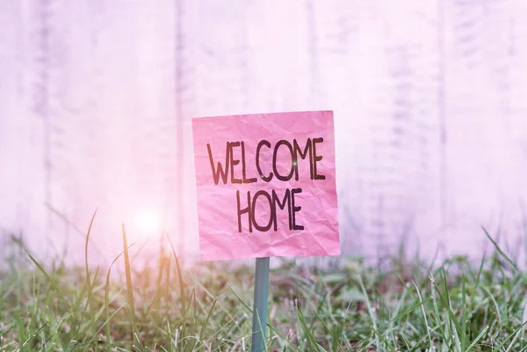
the camera and the pink paper note seen at column 266, row 185 less than 77 cm apart?
Answer:
yes
how far is the pink paper note seen at column 266, row 185 from the surface at column 226, row 196 in real life
No need to be exact.
Answer:
2 cm
If I'm looking through this camera, how far away is the surface at column 226, row 196? No need to be exact.
Answer:
40 cm
Where along the depth axis is the surface at column 264, row 238, counting from the camera? No need to be exact.
Answer:
40 cm
Work out how far the surface at column 264, row 238 is from the surface at column 269, row 188. No need to be exact.
Answer:
3 cm
